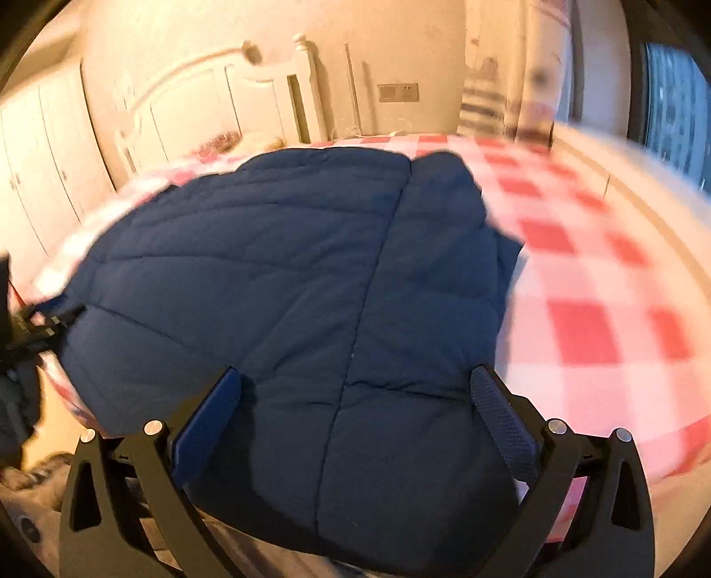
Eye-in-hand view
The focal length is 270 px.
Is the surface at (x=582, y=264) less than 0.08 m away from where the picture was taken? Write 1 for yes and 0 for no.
0
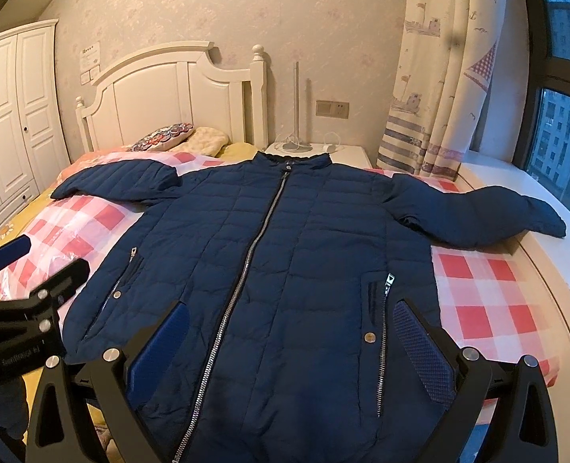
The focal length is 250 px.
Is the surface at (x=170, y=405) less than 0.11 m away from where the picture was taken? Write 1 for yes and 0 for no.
0
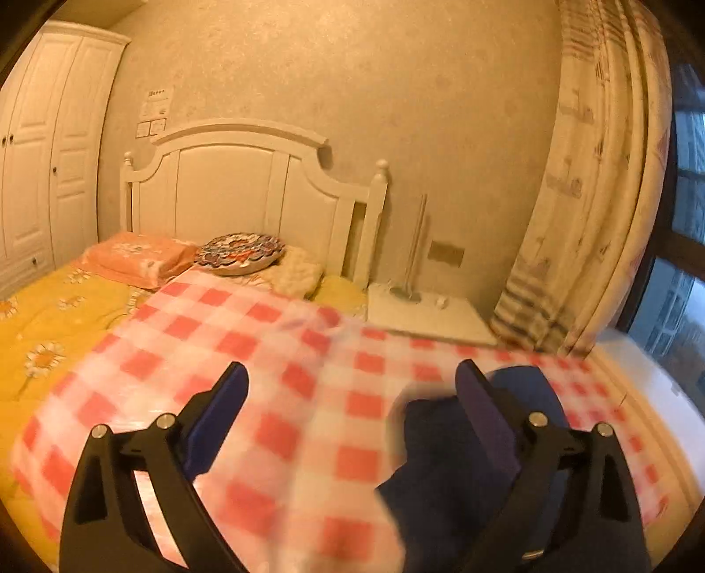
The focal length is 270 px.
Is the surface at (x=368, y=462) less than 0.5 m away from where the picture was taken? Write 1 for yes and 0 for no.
1
